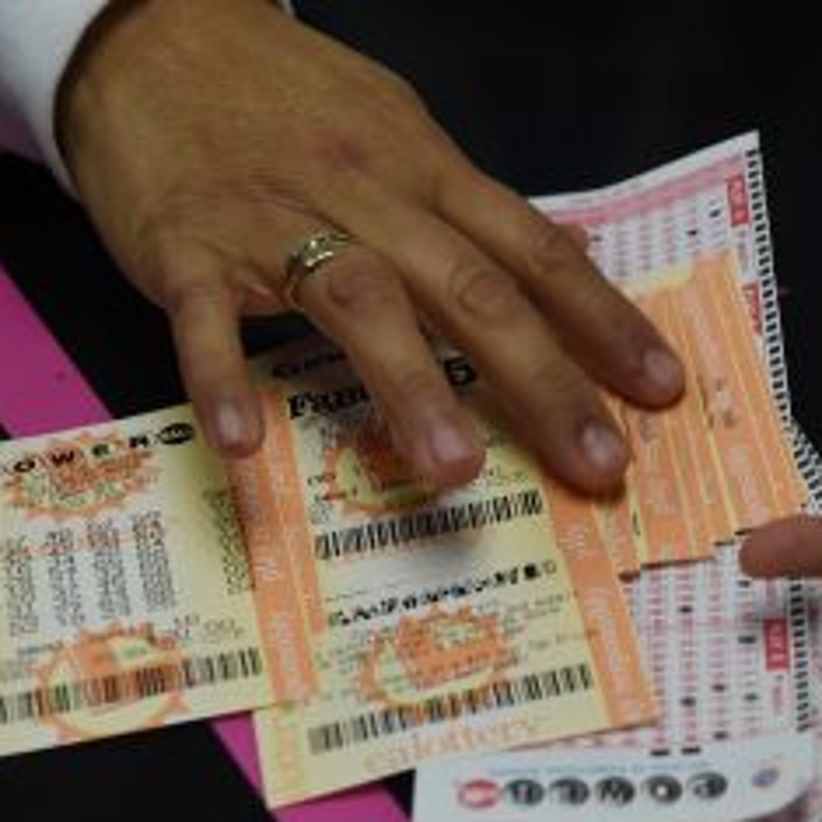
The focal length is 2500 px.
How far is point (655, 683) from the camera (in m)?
0.55
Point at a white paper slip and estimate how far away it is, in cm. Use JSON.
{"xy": [690, 739], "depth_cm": 53.7}
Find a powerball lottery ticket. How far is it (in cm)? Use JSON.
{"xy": [701, 599], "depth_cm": 55.8}
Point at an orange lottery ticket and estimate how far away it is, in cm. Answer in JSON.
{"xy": [428, 592], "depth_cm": 56.0}
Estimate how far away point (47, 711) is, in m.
0.55
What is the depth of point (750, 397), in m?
0.58
